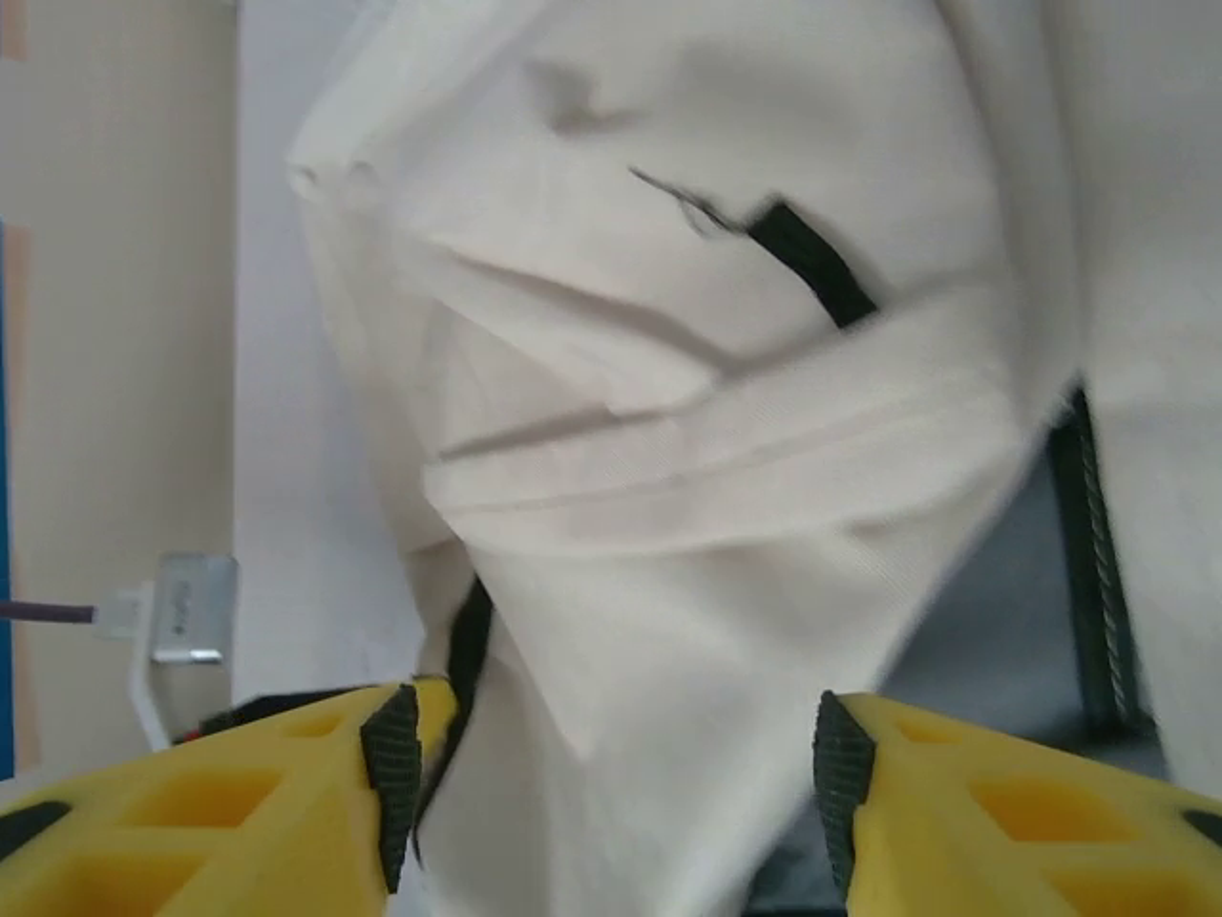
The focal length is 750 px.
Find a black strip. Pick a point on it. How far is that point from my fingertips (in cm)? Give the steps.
Where the fingertips would meet: at (617, 727), depth ≈ 9.4 cm
Black strip: at (1096, 593), depth ≈ 20.1 cm
Ahead = object depth − fingertip depth = 20.1 − 9.4 = 10.7 cm
Right of the fingertips ≈ 13.2 cm
Down from the fingertips ≈ 0.3 cm
Distance = √(ahead² + right² + down²) = √(10.7² + 13.2² + 0.3²) = 17.0 cm
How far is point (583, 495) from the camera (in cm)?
22.8
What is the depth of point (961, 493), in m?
0.16
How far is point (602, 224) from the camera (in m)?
0.21
